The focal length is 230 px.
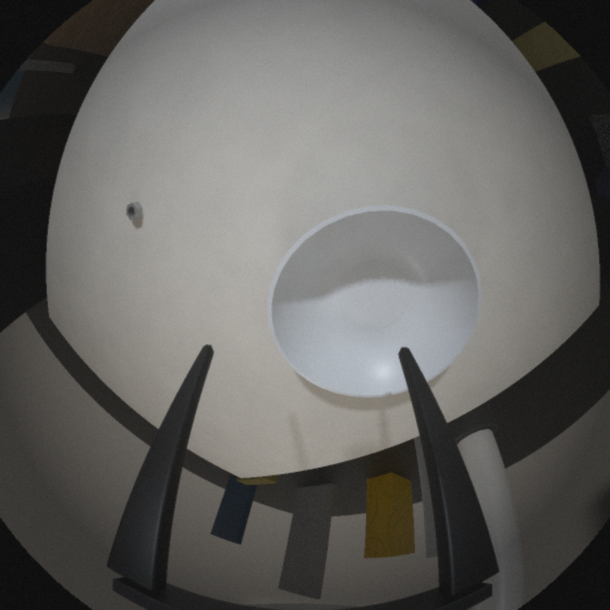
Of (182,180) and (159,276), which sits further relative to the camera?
(159,276)

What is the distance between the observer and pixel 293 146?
13.8 cm

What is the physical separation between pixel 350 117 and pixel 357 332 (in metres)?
0.175

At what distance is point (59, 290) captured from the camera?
256 millimetres

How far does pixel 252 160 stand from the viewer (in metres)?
0.145

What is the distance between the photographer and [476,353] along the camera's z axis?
20.0 centimetres

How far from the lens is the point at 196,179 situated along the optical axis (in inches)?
6.12

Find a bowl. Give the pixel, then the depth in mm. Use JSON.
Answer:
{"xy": [374, 300], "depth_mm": 183}

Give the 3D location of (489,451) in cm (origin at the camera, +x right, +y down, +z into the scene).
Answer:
(26.2, 20.8, 20.5)

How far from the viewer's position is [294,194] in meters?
0.155

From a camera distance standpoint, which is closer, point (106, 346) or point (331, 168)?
point (331, 168)

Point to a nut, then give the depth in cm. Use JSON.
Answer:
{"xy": [131, 211], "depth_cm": 17.0}

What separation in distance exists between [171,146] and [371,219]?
17.6cm

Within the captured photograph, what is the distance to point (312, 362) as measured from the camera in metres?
0.188

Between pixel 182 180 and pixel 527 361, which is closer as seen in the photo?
pixel 182 180

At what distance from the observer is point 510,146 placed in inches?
3.99

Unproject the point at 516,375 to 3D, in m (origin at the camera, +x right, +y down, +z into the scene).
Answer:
(0.285, 0.094, 0.207)

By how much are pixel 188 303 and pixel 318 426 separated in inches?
9.11

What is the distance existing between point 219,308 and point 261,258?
0.071 metres
